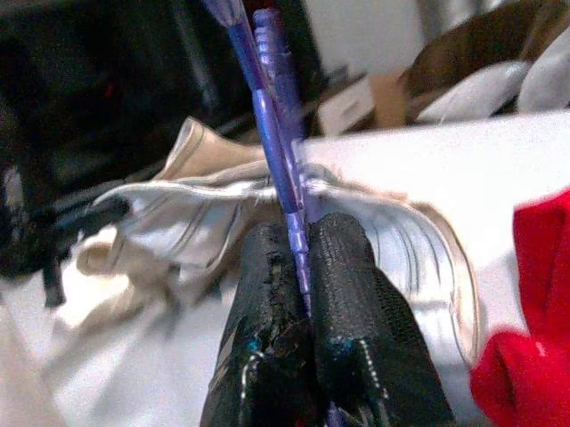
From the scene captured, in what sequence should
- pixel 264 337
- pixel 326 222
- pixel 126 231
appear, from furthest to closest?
pixel 126 231, pixel 326 222, pixel 264 337

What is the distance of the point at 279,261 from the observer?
74 mm

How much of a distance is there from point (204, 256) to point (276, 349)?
297 millimetres

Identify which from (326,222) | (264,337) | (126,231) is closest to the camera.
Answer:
(264,337)

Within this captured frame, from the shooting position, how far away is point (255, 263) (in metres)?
0.073

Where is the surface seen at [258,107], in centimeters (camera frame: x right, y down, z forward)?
(-0.7, -2.5, 8.7)

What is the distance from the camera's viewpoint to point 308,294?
2.71 inches

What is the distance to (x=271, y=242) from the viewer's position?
8.0 centimetres

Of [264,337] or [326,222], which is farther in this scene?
[326,222]

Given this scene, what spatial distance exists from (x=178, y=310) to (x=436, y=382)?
33.3cm

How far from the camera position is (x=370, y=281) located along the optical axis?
66mm

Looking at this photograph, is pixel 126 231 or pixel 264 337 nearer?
pixel 264 337

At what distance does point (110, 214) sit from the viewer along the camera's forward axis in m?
0.313

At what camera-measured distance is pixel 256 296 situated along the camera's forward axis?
0.210 feet

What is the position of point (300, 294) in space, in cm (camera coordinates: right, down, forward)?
(0.3, 1.6, 6.8)

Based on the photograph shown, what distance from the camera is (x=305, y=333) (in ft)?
0.207

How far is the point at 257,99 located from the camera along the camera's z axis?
0.086 metres

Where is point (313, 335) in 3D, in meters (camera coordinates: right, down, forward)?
(0.005, 0.022, 0.061)

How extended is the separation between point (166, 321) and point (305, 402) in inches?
13.22
